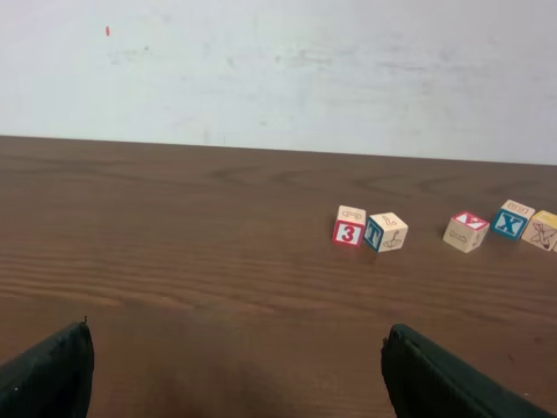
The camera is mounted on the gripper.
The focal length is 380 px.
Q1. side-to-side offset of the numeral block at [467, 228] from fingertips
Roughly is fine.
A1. 24 centimetres to the right.

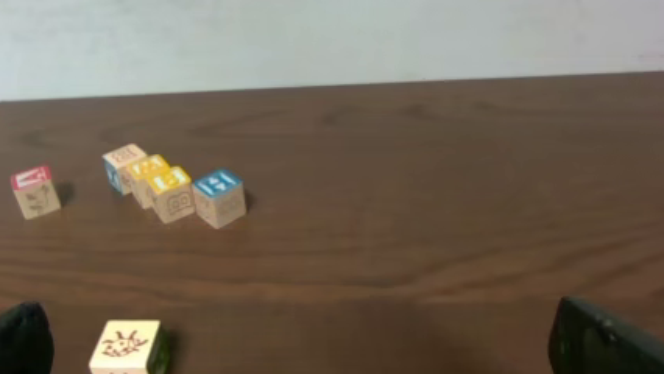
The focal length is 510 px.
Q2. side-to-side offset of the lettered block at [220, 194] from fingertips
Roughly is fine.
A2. 5 centimetres to the left.

